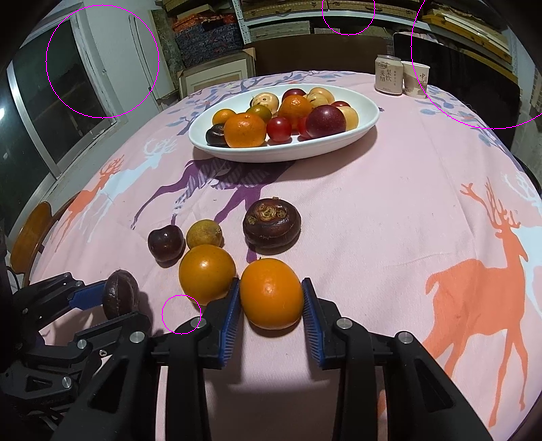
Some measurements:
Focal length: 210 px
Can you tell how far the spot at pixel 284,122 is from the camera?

It's roughly 209 mm from the lens.

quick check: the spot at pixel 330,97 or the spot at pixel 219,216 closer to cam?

It's the spot at pixel 219,216.

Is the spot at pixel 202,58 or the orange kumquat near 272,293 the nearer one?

Going with the orange kumquat near 272,293.

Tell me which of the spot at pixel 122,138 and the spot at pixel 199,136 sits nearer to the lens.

The nearer one is the spot at pixel 199,136.

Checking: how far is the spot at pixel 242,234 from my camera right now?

I'd say 166 mm.

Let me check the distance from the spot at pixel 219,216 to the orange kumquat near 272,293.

~105 mm

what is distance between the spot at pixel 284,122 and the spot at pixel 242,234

Roughly 134 mm.

